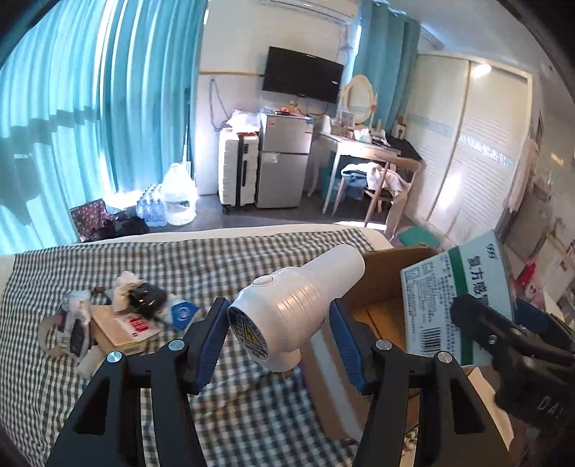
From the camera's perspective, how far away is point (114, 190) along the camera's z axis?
1.688 m

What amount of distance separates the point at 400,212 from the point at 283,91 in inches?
56.71

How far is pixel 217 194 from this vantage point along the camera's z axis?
6.650 ft

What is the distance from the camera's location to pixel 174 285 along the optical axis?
399mm

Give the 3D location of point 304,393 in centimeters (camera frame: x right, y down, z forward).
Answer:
(4.0, 22.4, 28.2)

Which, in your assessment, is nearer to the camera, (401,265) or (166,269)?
(401,265)

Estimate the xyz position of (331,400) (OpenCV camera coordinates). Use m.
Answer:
(0.059, 0.173, 0.200)

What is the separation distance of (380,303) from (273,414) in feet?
0.985

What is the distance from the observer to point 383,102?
1.784 m

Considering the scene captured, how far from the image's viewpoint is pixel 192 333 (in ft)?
0.276

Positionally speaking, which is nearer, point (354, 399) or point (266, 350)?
point (266, 350)

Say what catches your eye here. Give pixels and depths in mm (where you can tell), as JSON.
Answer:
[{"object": "white hair dryer", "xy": [288, 305], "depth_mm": 100}, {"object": "water jug", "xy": [178, 196]}, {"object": "cardboard box", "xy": [385, 284], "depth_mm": 374}, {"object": "small fridge", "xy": [286, 158], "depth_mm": 1652}, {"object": "checked cloth", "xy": [234, 252], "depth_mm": 464}, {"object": "suitcase", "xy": [239, 169], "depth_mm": 1588}]

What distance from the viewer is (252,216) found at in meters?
1.774

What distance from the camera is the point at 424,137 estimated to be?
1.803 metres

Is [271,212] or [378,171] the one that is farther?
[271,212]

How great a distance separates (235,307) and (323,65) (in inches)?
85.38

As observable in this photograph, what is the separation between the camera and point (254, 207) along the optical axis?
74.61 inches

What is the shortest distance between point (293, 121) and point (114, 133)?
1598 millimetres
